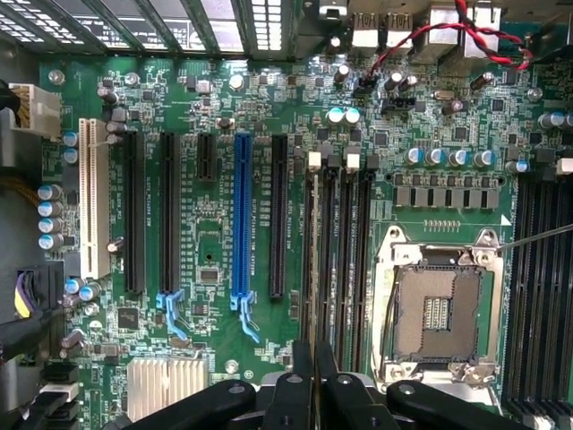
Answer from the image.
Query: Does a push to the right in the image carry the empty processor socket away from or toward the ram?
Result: away from
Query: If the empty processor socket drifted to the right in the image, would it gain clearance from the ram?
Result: yes
